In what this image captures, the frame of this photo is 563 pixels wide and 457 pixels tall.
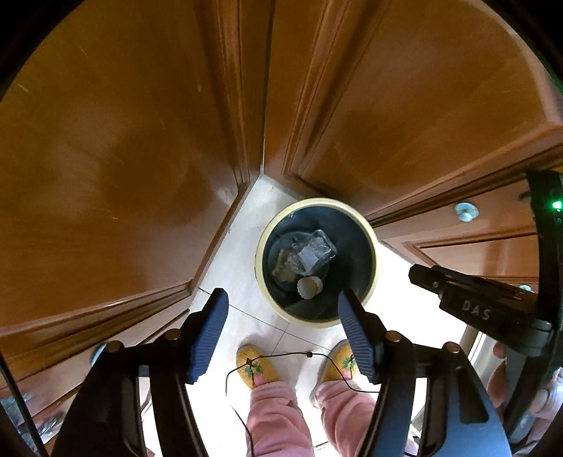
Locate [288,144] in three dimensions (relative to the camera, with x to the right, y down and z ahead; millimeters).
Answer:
(14, -174, 375)

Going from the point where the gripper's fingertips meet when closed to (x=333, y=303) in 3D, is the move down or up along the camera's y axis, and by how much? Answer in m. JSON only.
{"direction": "down", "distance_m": 0.110}

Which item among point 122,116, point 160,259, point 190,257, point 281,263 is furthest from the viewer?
point 281,263

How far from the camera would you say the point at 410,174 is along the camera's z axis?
26.1 centimetres

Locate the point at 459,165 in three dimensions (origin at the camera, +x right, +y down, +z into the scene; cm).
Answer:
(21.0, -8.6, 18.1)

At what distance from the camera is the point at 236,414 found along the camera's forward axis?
0.54 metres

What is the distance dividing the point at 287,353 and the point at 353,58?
674 mm

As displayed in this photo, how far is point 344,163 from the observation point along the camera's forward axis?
341 millimetres

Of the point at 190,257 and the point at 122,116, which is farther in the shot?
the point at 190,257

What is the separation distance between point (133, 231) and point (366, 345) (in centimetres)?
18.1

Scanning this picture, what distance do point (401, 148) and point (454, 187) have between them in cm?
9.3

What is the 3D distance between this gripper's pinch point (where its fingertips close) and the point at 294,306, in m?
0.37

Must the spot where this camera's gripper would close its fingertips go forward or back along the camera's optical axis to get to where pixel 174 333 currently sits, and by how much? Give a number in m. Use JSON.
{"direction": "back", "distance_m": 0.056}

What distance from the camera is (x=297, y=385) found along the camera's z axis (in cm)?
57.3

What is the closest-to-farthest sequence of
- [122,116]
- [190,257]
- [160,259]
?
[122,116] < [160,259] < [190,257]

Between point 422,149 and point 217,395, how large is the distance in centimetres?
78.9

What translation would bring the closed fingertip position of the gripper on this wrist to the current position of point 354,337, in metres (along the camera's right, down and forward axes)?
(0.033, 0.009, -0.044)

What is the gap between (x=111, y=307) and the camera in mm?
153

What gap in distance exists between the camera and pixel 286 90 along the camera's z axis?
0.23m

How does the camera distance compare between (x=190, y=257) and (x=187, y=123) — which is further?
(x=190, y=257)

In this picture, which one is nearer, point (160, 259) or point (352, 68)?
point (352, 68)

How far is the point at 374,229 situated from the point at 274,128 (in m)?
0.32

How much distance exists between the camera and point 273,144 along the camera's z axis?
1.306ft

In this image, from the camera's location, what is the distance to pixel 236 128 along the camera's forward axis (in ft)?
0.81

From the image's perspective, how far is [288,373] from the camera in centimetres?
57.4

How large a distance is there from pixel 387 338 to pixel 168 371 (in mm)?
78

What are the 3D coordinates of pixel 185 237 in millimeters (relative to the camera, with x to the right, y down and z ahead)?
(-133, -2, 284)
